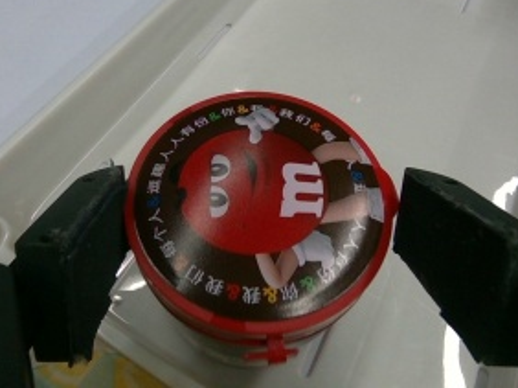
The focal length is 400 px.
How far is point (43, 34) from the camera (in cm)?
24.5
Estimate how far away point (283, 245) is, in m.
0.083
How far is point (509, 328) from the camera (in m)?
0.069
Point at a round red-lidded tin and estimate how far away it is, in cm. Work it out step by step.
Location: (261, 206)
Edge pixels: (165, 125), (348, 308)
Size in pixels = √((348 − 165)² + (308 − 125)²) = 259 px
True size ≈ 5.8 cm
Depth = focal length × true size / size in pixels = 400 × 5.8 / 259 = 9.0 cm
